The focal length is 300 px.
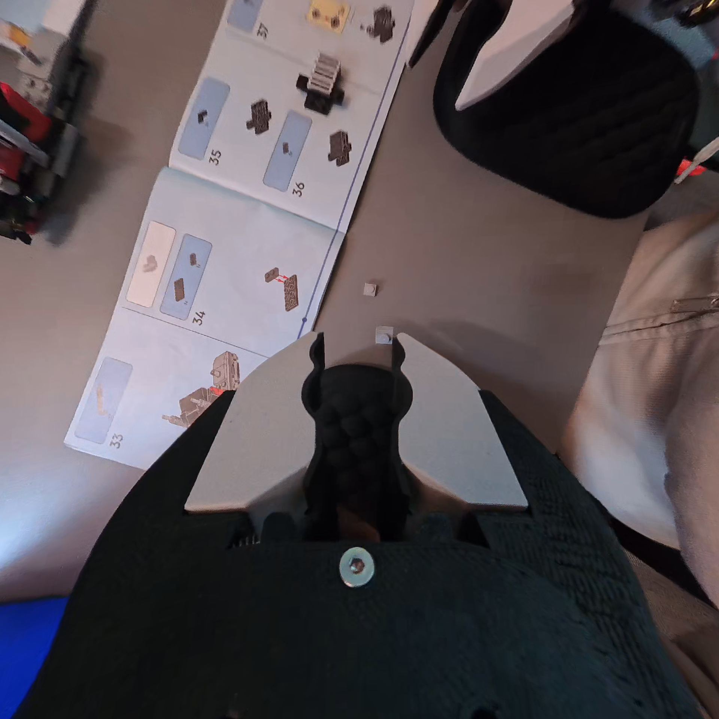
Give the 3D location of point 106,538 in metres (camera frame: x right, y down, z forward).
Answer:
(-0.048, 0.034, 0.057)

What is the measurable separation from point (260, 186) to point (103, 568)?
0.22m

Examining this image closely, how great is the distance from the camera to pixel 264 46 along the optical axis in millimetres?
206

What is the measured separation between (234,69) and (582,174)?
0.810 ft

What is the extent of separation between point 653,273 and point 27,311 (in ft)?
1.40

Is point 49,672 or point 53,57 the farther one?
point 53,57

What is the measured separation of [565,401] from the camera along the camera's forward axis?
0.23 m

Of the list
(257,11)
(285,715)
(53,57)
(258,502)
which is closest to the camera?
(285,715)

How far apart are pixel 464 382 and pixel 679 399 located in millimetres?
147

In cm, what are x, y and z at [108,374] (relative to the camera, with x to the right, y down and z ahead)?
(-16.7, 1.0, 20.0)

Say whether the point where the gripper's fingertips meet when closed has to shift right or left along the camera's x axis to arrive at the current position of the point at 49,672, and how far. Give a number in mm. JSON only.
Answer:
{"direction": "left", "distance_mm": 43}

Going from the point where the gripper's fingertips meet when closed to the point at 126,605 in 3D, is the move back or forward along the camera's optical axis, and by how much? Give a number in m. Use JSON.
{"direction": "back", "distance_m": 0.095}

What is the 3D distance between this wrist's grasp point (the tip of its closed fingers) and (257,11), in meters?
0.24

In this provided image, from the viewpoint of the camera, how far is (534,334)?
0.22m

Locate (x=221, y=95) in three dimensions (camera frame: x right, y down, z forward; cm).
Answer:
(-9.3, -17.8, 20.4)

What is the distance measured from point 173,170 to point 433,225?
0.18 meters

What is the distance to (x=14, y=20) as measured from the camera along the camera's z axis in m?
0.19

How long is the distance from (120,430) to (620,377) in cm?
34.0

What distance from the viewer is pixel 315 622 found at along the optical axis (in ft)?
0.14

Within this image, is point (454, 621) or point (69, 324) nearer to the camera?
point (454, 621)

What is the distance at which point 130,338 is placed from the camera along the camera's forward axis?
7.92 inches

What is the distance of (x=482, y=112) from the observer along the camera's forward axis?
199mm

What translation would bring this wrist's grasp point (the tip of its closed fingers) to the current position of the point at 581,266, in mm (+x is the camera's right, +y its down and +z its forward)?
(167, -60, 82)

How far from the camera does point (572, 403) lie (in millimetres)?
226

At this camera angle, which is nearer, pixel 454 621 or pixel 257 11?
pixel 454 621

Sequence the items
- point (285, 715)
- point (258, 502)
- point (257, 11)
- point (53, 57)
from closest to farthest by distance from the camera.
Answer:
point (285, 715) < point (258, 502) < point (53, 57) < point (257, 11)

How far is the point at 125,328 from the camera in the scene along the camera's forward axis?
0.659ft
